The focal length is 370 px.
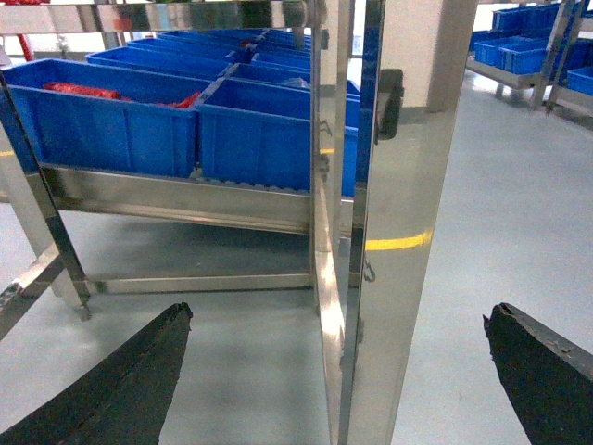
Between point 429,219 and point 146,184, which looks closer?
point 429,219

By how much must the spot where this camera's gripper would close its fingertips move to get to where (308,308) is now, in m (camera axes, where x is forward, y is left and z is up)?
(0.829, -0.004, -0.172)

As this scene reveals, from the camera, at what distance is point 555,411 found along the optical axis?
0.249ft

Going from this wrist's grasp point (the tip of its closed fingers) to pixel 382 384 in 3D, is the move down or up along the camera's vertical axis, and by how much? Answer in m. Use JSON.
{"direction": "down", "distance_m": 0.090}

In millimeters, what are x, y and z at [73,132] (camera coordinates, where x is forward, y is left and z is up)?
(806, 502, 216)

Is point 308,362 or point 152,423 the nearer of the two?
point 152,423

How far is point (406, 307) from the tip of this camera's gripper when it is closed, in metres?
0.143

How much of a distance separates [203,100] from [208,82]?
276 millimetres

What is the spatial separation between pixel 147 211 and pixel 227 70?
0.665 m

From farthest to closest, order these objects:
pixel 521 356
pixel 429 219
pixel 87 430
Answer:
pixel 429 219 > pixel 521 356 > pixel 87 430

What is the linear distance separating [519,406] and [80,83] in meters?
1.282

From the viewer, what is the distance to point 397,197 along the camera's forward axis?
7.41 inches

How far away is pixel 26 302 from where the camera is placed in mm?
688

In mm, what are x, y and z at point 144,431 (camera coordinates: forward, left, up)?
(81, 35, -44)

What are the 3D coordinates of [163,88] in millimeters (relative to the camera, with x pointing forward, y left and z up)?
(1073, 405, 414)

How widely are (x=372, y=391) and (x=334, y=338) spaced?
1.149ft

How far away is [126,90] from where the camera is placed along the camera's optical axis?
1074 mm

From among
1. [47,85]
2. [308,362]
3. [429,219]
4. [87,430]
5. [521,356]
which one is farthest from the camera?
[47,85]

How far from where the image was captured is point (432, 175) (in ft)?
0.600

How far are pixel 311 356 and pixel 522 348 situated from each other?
76.5cm

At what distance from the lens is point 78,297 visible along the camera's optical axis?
0.839m

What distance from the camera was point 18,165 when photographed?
2.234 ft

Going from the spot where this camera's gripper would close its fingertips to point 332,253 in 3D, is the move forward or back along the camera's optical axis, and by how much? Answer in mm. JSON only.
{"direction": "forward", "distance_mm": 700}

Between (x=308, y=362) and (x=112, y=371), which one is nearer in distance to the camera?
(x=112, y=371)

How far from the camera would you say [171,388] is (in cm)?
9.3

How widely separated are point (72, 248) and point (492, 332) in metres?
0.915

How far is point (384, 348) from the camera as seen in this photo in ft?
0.811
